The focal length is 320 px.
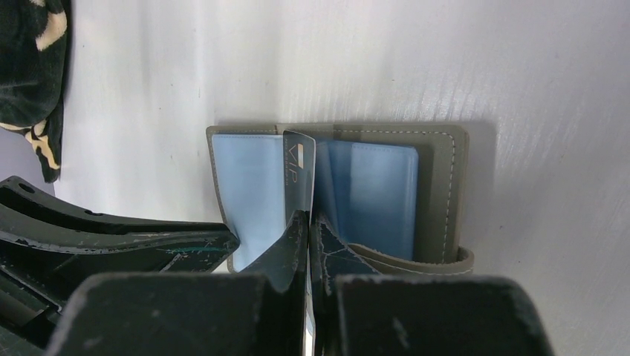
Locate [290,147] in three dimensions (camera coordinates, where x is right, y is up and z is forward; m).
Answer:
(-0.012, 0.017, 0.166)

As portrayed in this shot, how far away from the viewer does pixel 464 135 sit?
0.376ft

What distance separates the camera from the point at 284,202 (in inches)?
7.07

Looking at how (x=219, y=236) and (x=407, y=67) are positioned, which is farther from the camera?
(x=219, y=236)

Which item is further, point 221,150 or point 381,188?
point 221,150

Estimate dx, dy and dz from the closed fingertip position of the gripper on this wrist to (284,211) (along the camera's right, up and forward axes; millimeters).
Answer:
(-14, -2, 31)

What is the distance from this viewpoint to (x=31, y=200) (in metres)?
0.16

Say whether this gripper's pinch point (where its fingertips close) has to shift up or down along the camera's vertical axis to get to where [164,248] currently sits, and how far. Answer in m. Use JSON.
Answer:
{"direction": "down", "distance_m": 0.022}

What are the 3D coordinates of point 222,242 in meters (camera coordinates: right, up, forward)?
(-0.056, -0.039, 0.199)

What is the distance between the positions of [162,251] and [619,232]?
195mm

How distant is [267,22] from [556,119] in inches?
5.43

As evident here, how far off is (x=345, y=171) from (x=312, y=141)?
21 mm

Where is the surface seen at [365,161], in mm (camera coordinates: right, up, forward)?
(22, 8, 139)

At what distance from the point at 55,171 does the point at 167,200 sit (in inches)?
15.09

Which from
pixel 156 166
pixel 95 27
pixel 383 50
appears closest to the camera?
pixel 383 50

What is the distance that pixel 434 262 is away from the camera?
0.13 metres

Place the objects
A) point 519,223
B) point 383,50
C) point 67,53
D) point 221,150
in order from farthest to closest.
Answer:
point 67,53, point 221,150, point 383,50, point 519,223

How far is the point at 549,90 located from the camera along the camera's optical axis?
9.8 cm

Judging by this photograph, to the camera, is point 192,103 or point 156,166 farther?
point 156,166

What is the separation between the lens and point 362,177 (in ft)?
0.46

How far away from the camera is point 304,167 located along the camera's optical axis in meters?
0.16

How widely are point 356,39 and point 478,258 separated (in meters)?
0.10

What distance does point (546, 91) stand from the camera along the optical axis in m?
0.10

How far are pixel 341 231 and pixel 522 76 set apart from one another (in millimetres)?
93

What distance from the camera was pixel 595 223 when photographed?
96 mm

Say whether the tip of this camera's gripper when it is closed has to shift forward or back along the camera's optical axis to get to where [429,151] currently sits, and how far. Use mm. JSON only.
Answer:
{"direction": "back", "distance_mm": 26}

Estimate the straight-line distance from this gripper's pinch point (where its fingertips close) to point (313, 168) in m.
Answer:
0.02
